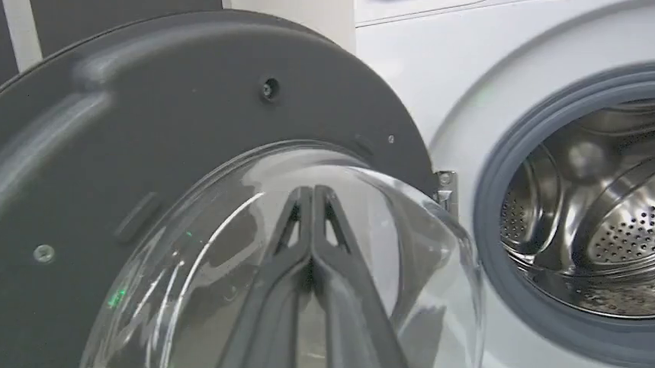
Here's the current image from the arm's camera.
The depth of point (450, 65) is 41 centimeters.
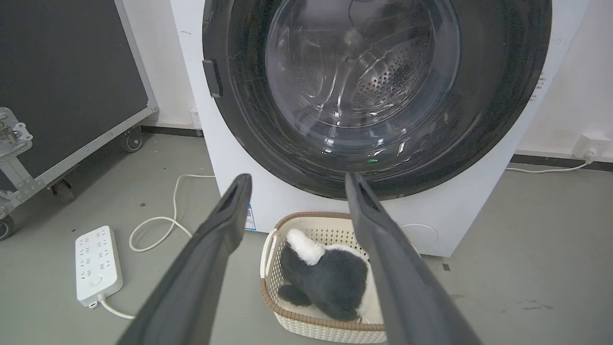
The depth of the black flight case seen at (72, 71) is 74 centimeters.
